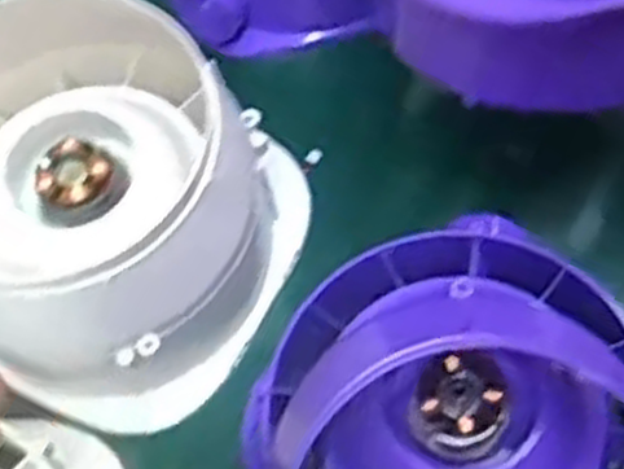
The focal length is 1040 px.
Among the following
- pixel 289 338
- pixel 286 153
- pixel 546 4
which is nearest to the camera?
pixel 546 4

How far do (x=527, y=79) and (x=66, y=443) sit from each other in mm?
214

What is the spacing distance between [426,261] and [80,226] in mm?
124

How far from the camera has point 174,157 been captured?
38.8 cm

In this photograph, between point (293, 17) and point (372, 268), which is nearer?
point (372, 268)

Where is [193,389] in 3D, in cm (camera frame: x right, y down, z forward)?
(-4.5, 5.9, 39.8)

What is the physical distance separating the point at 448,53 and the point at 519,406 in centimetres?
12.0

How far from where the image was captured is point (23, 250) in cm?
37.1

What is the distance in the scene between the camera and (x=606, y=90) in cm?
34.1

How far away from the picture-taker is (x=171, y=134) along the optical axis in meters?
0.39

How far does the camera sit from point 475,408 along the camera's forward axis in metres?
0.33

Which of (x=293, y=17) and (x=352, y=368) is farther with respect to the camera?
(x=293, y=17)

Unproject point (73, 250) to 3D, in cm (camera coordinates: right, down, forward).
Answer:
(-8.4, 0.6, 36.9)

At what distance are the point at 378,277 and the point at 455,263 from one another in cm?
2.8

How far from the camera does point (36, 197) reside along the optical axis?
372 millimetres

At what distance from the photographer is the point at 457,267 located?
369 mm

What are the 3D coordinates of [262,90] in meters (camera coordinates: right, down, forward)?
(-0.022, -0.065, 0.470)

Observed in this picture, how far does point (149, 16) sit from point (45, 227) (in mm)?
83

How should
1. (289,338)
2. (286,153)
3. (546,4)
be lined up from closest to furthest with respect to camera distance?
(546,4) → (289,338) → (286,153)

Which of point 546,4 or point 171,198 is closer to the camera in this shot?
point 546,4

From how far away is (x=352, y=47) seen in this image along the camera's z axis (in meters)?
0.46

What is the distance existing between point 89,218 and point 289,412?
0.10m

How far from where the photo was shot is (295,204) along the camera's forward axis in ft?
1.40
